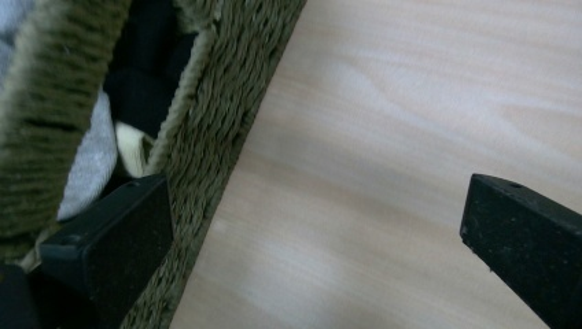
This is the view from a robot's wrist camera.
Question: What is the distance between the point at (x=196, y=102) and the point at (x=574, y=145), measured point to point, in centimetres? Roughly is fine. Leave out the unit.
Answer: 17

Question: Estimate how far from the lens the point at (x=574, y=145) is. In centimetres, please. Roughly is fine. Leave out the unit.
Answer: 14

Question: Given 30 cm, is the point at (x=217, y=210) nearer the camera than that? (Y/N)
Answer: Y

